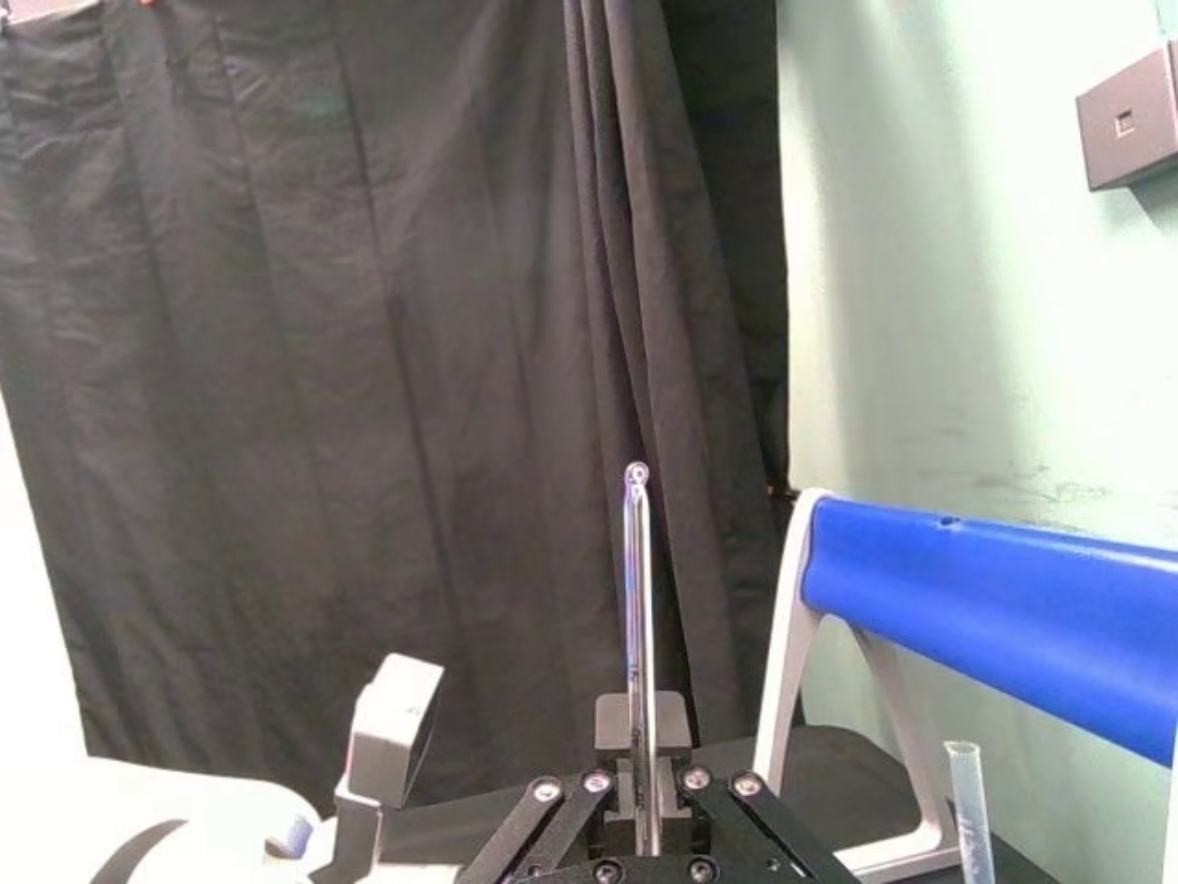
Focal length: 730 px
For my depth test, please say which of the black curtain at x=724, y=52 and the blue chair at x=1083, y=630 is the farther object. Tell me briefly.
The black curtain.

